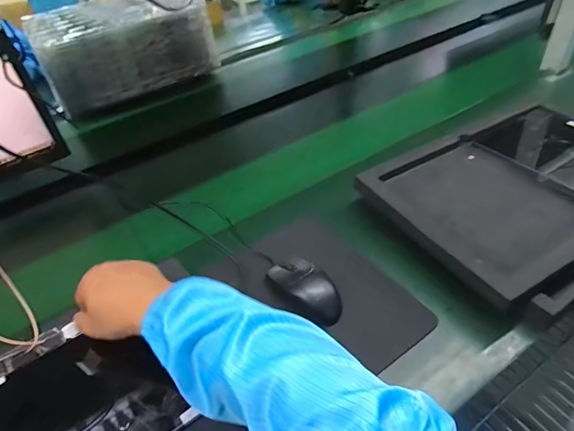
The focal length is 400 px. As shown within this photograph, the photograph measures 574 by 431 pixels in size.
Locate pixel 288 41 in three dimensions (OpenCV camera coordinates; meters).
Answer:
(0.004, -0.569, 1.343)

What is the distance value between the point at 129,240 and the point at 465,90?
95.6 cm

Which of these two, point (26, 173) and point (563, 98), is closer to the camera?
point (26, 173)

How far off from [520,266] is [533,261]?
19mm

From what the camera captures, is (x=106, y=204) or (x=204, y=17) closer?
(x=106, y=204)

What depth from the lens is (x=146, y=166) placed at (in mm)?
830

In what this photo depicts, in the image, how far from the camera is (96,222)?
0.797m

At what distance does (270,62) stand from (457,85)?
0.535 metres

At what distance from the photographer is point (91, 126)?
0.956 meters

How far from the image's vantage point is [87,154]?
0.968 meters

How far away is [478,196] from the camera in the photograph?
599 mm

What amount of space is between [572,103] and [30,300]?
59.85 inches

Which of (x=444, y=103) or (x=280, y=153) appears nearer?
(x=280, y=153)

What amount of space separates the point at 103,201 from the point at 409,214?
23.16 inches

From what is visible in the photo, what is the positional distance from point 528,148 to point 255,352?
105.2cm

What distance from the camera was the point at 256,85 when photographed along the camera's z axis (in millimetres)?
1221

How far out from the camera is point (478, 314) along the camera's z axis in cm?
49.4

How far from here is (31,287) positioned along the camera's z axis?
0.608 meters

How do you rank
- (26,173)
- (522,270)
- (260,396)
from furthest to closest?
(26,173)
(522,270)
(260,396)

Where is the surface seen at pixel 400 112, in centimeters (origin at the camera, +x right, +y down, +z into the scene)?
(29.1, -26.2, 104.4)

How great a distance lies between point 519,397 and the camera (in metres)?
0.597

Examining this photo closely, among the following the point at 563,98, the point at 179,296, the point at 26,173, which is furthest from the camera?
the point at 563,98

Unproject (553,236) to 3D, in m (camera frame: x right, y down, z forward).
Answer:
(0.341, 0.028, 0.517)
